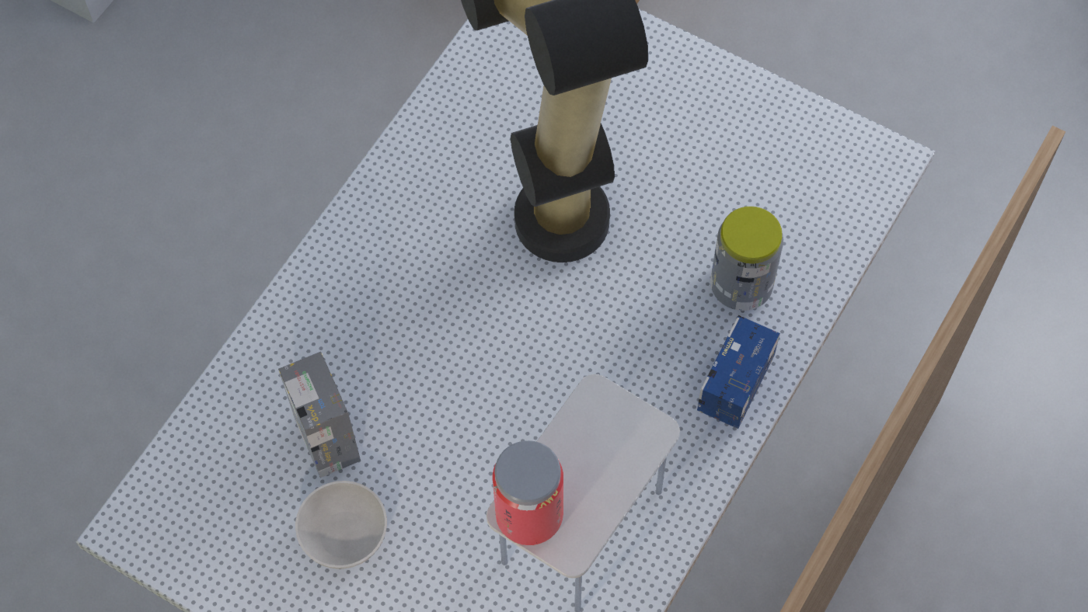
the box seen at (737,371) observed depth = 2.44 meters
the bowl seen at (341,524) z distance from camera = 2.42 meters
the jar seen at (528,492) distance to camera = 2.08 meters
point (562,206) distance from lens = 2.51 meters
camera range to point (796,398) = 3.33 meters
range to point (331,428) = 2.33 meters
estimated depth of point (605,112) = 2.71 meters
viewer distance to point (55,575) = 3.19 meters
